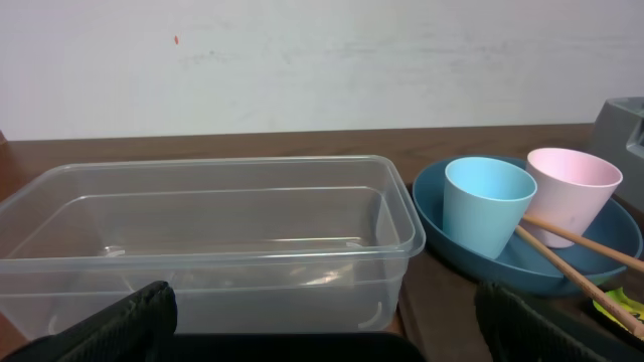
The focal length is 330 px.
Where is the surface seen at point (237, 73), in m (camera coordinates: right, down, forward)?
(-0.146, -0.183, 0.552)

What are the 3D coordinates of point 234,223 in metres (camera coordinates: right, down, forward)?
(-0.094, 0.044, 0.345)

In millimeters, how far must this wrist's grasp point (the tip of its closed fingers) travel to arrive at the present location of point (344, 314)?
168

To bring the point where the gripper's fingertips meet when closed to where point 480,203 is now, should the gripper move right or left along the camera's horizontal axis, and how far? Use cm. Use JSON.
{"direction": "right", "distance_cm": 13.0}

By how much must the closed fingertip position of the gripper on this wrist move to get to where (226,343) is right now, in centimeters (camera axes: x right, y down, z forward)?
(-6.7, 7.9, 13.2)

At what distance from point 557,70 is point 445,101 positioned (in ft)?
0.659

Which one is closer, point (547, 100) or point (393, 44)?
point (393, 44)

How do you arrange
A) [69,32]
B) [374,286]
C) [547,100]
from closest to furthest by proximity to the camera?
[374,286] < [69,32] < [547,100]

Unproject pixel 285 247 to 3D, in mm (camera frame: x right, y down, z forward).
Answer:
(-41, 70, 346)

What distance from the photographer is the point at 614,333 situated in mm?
254

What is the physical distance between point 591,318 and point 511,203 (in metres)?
0.116

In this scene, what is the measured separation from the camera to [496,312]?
0.086 metres

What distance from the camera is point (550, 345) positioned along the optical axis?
66 millimetres

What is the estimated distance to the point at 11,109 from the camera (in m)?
0.569

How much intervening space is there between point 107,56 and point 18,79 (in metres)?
0.162

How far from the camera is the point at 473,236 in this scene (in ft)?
0.963

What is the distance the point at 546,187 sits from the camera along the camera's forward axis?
296 millimetres

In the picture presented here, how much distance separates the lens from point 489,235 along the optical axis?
0.288 meters

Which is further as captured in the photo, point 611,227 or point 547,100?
point 547,100

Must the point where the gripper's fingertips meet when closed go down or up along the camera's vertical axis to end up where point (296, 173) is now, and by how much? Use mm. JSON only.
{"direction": "up", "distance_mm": 42}

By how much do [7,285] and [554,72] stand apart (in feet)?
2.491

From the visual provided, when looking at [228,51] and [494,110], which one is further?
[494,110]

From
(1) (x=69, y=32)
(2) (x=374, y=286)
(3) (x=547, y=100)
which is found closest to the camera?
(2) (x=374, y=286)

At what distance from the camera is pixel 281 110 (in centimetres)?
58.6

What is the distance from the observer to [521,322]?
76 mm

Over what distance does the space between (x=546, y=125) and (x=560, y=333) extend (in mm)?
684

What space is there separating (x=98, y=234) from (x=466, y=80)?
588mm
